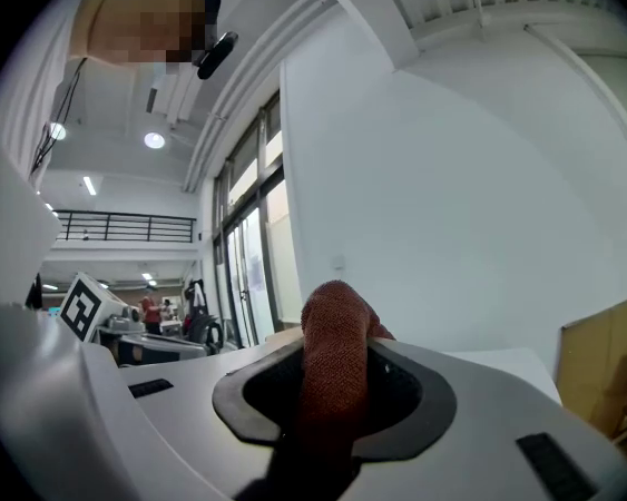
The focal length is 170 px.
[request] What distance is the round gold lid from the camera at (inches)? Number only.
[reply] Not visible.
[request] Any cloth in view?
[reply] Yes.
[request] I need to know which of the point at column 286, row 175 and the point at column 184, row 253 is farther from the camera.
[reply] point at column 184, row 253
